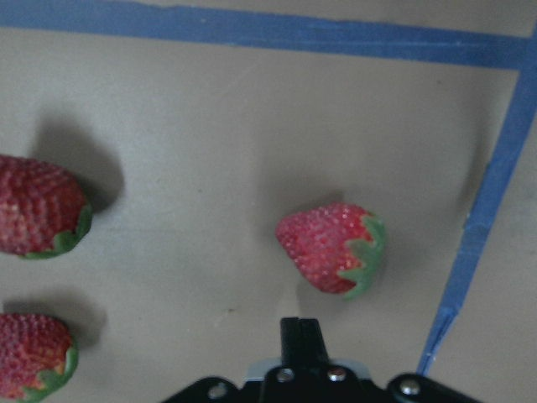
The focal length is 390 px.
1. How wide is the strawberry at <332, 241>, so I know how far to open the claw? A rough figure will do.
4 centimetres
